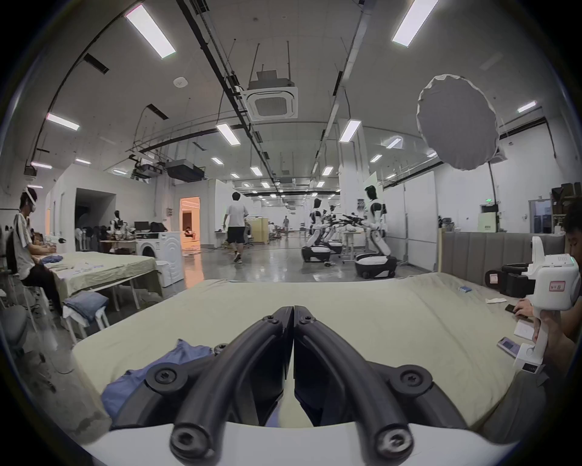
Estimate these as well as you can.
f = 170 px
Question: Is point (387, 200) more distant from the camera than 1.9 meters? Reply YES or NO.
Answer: YES.

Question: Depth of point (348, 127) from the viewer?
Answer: 3.80 meters.

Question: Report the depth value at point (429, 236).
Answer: 2.42 meters.

